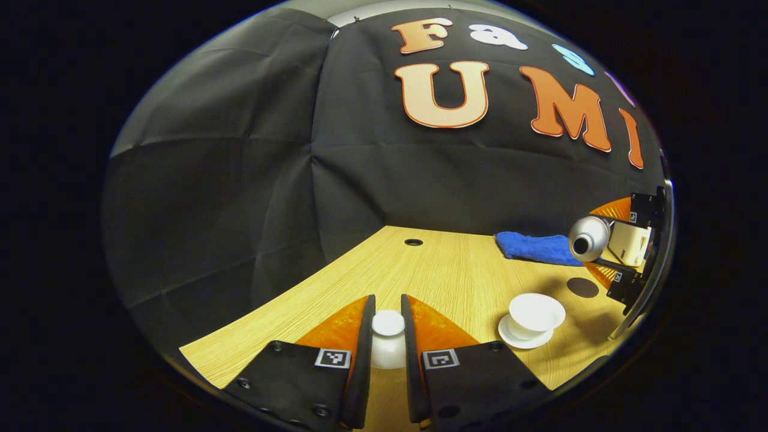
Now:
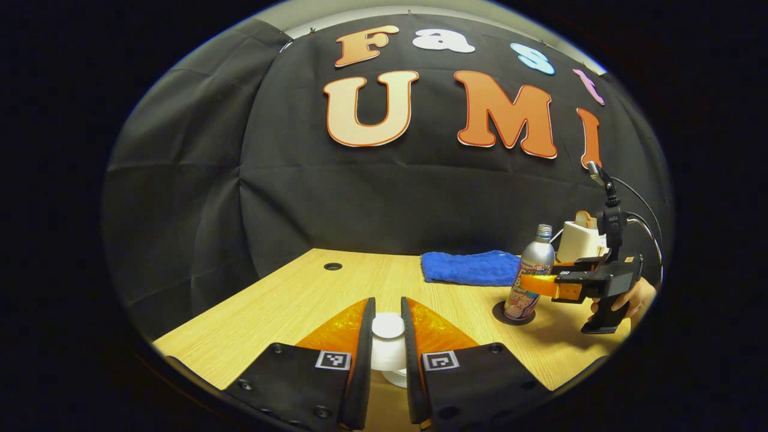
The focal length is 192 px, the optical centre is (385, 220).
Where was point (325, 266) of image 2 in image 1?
[406, 242]
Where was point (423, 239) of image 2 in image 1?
[500, 219]
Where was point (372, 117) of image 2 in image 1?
[450, 101]
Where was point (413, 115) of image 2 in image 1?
[489, 102]
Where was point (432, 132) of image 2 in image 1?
[508, 119]
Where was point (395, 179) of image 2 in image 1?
[476, 160]
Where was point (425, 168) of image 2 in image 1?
[503, 152]
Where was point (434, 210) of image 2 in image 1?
[510, 192]
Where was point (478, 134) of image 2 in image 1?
[548, 124]
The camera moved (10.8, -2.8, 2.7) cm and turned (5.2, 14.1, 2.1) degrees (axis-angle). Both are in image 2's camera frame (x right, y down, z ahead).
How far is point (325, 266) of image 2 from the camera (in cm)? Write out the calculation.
Match in image 1: (406, 242)
Lens distortion: too large to triangulate
Depth ≈ 53.2 cm
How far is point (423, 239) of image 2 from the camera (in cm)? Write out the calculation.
Match in image 1: (500, 219)
Lens distortion: too large to triangulate
Depth ≈ 62.3 cm
